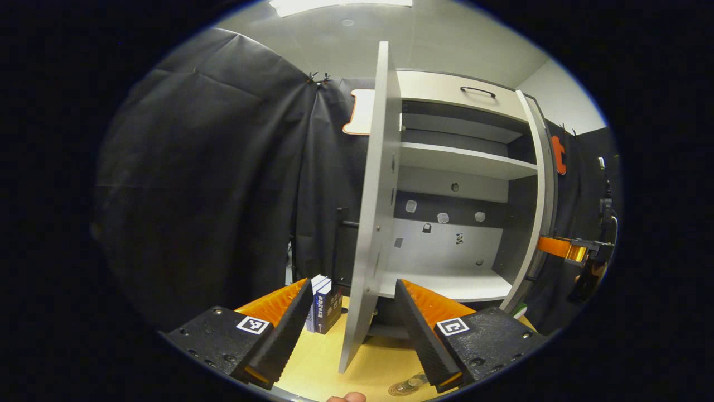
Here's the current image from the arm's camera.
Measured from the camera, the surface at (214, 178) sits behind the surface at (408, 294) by 280 mm.
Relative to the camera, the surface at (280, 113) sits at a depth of 565 mm.
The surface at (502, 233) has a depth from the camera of 518 mm.
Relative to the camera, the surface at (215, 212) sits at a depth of 414 mm.
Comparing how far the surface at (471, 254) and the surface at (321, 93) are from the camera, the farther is the surface at (321, 93).
